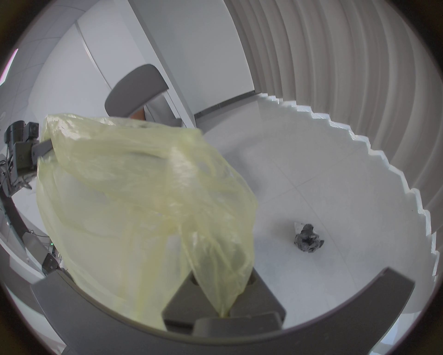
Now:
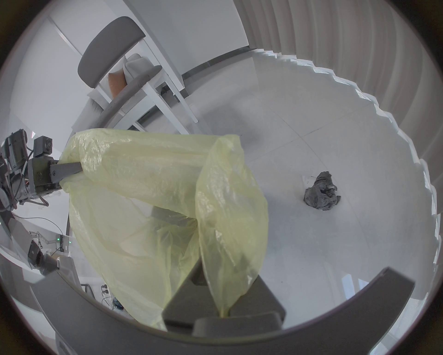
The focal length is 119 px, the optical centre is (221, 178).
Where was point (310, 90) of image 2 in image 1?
[307, 139]
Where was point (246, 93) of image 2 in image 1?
[251, 141]
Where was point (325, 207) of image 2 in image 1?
[308, 250]
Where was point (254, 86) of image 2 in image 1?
[258, 134]
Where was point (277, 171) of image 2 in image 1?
[273, 218]
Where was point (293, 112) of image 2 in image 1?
[291, 162]
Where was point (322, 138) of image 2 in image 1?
[314, 187]
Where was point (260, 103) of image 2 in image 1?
[262, 153]
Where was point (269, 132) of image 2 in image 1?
[268, 182]
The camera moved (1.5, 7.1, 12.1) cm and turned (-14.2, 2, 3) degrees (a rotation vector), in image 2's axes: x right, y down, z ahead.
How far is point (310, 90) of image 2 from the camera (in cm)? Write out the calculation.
Match in image 1: (307, 139)
Lens distortion: too large to triangulate
Depth ≈ 55.3 cm
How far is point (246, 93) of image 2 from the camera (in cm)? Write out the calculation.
Match in image 1: (251, 141)
Lens distortion: too large to triangulate
Depth ≈ 74.0 cm
